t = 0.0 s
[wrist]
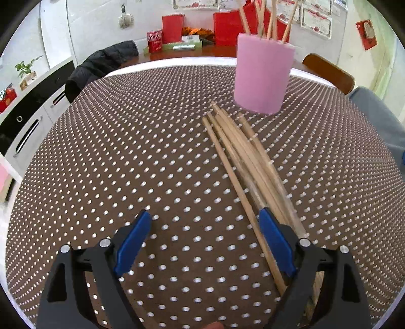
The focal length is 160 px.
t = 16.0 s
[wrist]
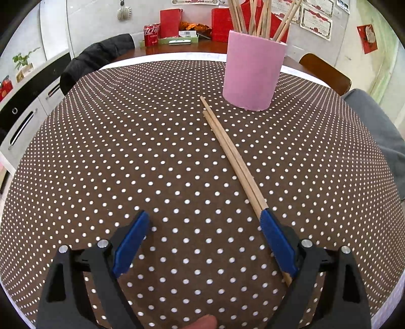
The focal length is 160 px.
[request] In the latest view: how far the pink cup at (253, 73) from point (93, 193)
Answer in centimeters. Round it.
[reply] Estimated: 23 centimetres.
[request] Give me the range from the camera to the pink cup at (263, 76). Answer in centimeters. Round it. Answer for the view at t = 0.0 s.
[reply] 16 centimetres, roughly.
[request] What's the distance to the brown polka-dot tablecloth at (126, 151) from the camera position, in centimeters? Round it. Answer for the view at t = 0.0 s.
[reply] 16 centimetres or so.
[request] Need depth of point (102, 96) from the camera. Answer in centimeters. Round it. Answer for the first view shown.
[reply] Estimated at 27 centimetres.
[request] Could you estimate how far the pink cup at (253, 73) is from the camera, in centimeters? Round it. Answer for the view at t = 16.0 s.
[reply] 16 centimetres.
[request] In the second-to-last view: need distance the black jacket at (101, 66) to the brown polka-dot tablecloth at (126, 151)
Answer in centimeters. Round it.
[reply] Close to 58 centimetres.
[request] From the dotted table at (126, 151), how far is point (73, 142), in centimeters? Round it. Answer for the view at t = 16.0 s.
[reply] Around 10 centimetres.
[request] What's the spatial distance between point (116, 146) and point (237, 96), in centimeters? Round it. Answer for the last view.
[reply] My estimate is 17 centimetres.
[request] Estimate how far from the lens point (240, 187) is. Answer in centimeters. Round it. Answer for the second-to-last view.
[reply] That's 14 centimetres.
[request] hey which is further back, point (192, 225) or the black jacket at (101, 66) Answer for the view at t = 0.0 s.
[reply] That would be the black jacket at (101, 66).
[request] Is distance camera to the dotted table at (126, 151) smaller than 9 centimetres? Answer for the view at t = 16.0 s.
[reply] no
